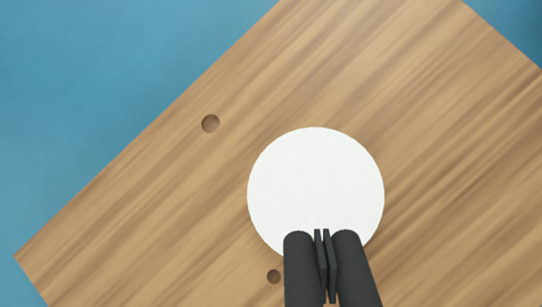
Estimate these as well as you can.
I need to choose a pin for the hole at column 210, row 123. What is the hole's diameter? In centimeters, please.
About 0.9 cm

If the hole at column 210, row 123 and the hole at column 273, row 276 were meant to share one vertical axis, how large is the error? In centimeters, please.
About 6.9 cm

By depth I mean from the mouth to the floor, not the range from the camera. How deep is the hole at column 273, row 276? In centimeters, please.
About 0.5 cm

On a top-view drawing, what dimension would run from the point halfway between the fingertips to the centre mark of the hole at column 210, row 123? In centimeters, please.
About 6.5 cm

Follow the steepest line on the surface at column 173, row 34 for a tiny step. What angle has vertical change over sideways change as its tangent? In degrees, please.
About 0 deg

